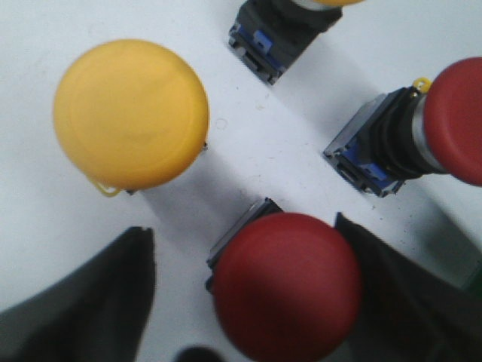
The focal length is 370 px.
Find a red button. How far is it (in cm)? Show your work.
Pixel: (287, 286)
Edges: (213, 287), (361, 287)
Apparent size = 361 - 213 = 148 px
Real size ~ 3.8 cm
Distance from the camera = focal length * real size / apparent size = 370 * 3.8 / 148 = 9.5 cm
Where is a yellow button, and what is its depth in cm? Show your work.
Pixel: (131, 111)
Edges: (53, 115), (208, 115)
Apparent size = 208 - 53 = 155 px
Real size ~ 3.7 cm
Distance from the camera = focal length * real size / apparent size = 370 * 3.7 / 155 = 8.8 cm
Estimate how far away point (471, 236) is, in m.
0.187
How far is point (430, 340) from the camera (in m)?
0.069
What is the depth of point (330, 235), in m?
0.098
